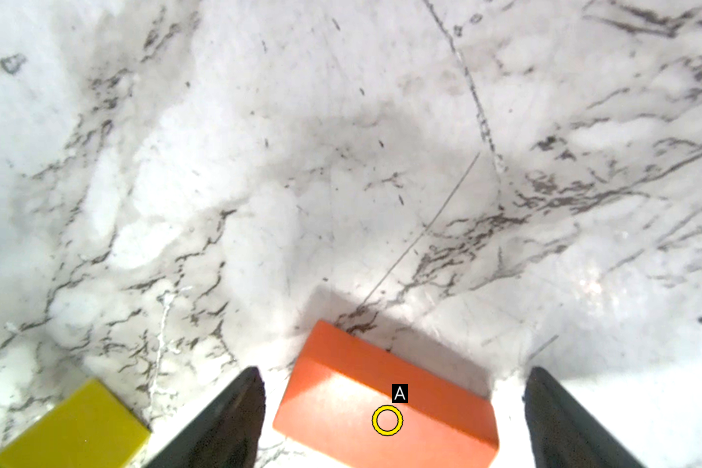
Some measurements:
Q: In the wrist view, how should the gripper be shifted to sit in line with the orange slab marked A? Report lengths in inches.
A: left: 0.1, down: 0.2
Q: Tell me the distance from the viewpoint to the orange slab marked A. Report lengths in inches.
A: 3.6
